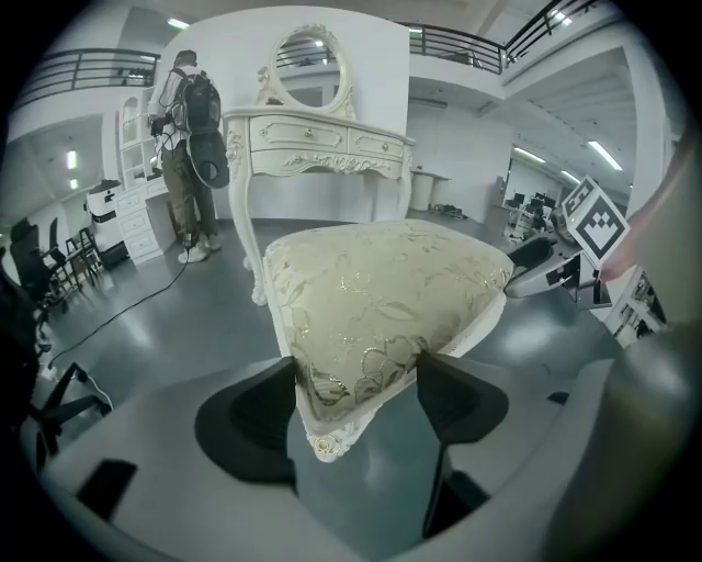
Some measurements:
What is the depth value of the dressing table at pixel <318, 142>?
54.2 cm
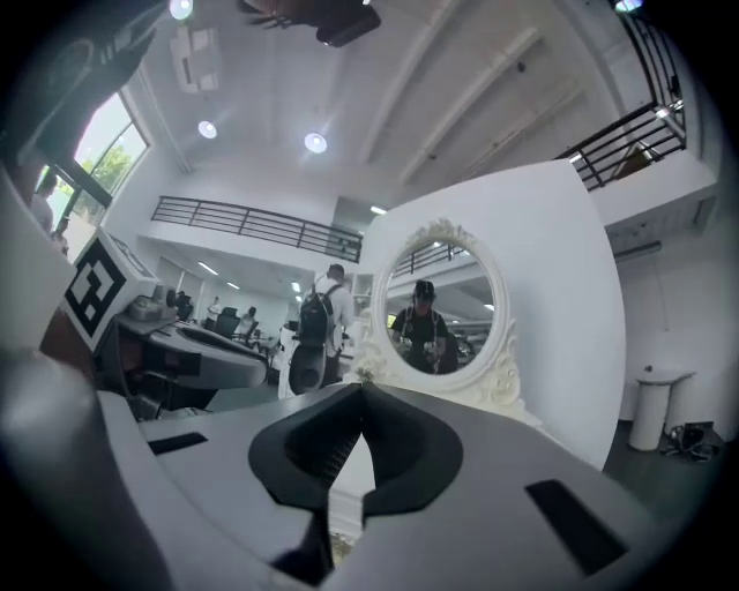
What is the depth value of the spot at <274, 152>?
381.1 cm
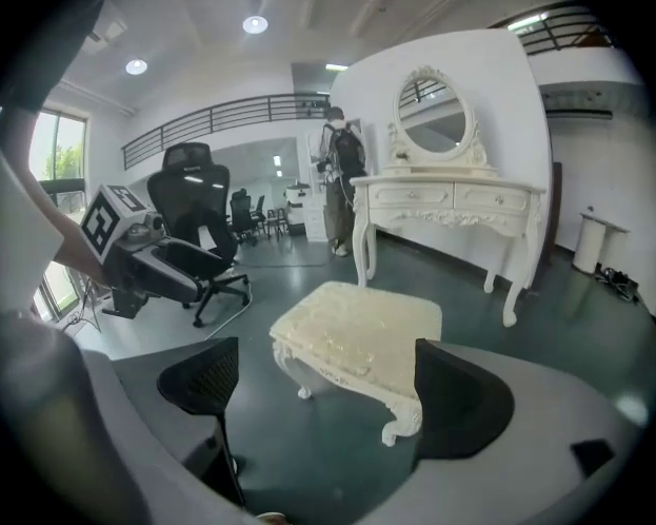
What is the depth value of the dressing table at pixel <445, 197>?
60.1 cm
